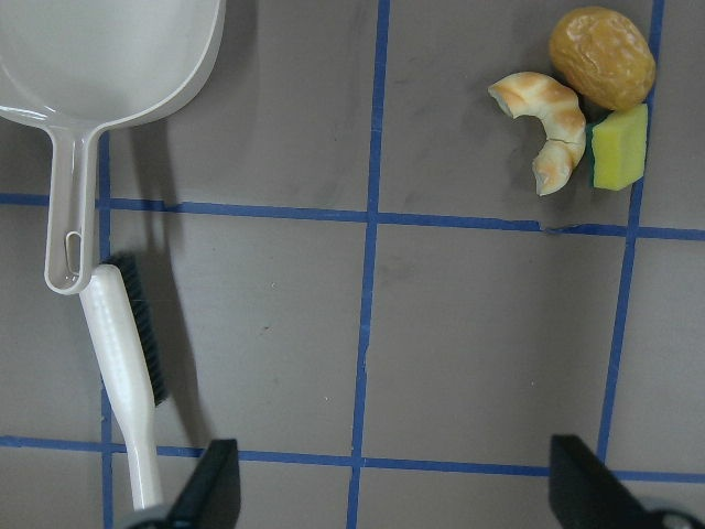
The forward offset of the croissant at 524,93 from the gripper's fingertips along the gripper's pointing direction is 28.1 centimeters.
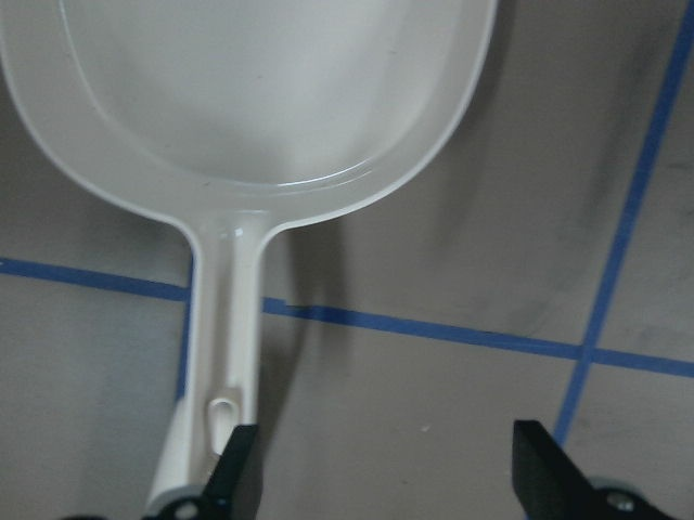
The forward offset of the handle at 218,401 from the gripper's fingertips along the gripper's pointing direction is 6.8 centimeters.
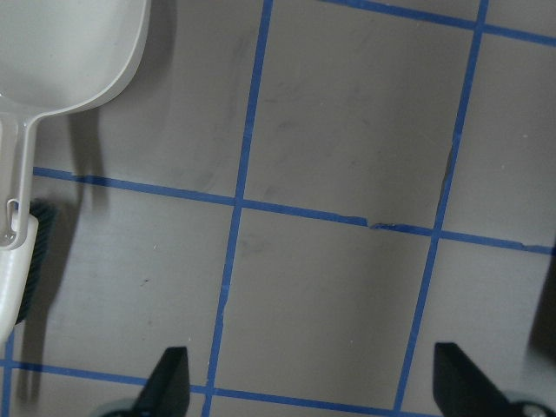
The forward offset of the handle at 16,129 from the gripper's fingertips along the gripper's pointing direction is 22.9 centimeters.
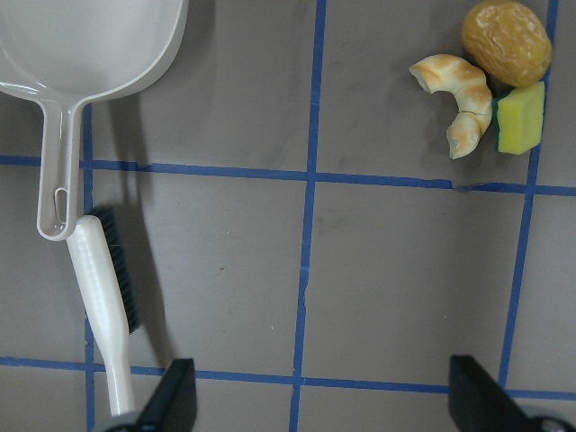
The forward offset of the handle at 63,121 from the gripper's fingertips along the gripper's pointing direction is 23.7 centimeters.
